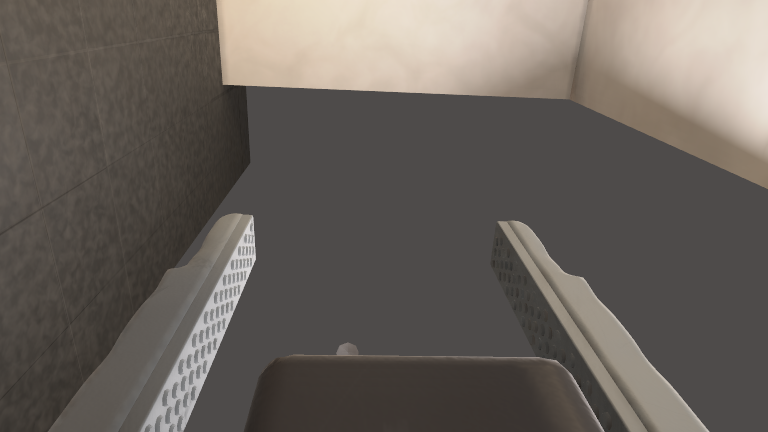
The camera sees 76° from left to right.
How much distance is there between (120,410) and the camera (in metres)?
0.08

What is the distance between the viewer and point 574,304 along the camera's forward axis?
11.9 centimetres

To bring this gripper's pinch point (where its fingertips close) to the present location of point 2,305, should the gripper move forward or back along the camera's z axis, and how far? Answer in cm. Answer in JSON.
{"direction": "forward", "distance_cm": 126.2}

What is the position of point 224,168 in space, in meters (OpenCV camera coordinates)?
(-1.207, -0.359, 3.751)

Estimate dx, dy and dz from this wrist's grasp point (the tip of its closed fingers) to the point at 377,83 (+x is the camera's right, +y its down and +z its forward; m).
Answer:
(-0.045, -0.991, 3.508)

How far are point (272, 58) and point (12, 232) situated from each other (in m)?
2.44

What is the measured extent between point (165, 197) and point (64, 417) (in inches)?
109.01

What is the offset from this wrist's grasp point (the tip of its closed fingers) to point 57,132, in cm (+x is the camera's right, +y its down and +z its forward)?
(-109.4, -28.9, 149.8)

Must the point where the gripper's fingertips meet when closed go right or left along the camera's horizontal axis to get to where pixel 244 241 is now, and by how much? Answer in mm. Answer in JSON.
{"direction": "left", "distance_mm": 39}

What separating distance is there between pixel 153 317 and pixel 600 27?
376.6 cm

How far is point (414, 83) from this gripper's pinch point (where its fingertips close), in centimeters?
366.3

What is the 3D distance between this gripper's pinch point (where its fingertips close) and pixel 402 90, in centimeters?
366.1

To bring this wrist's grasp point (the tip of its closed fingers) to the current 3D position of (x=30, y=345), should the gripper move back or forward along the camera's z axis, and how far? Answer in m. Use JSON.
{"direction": "forward", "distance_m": 1.391}

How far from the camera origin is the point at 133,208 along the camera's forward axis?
2248 mm

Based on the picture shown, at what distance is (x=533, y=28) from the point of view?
3.57 meters

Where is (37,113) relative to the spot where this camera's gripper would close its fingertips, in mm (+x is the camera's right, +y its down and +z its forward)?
(-1088, -331, 1392)

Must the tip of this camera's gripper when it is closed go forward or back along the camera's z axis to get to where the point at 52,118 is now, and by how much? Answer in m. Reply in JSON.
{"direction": "forward", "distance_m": 1.469}

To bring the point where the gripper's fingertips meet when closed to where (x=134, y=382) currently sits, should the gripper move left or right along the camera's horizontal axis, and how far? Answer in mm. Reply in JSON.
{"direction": "left", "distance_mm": 41}

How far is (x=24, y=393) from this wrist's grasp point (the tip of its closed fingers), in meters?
1.84

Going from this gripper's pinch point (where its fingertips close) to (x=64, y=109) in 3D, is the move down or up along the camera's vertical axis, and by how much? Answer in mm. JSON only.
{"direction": "up", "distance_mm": 374}
